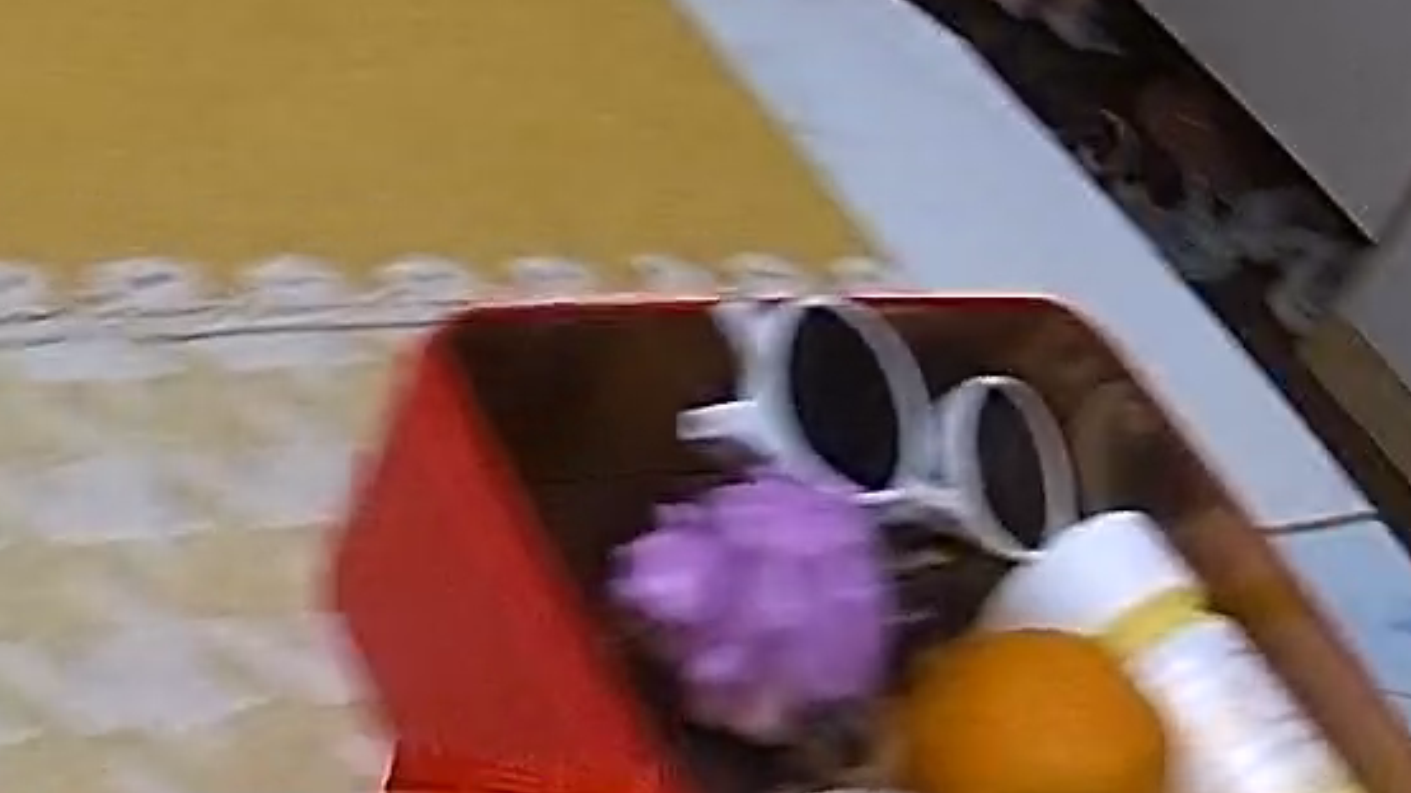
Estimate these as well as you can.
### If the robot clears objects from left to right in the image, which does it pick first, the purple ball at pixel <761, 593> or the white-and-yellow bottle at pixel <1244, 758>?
the purple ball

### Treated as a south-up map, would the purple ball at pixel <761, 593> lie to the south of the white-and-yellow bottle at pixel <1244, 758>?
yes

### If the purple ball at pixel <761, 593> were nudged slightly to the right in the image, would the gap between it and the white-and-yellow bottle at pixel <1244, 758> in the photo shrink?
yes

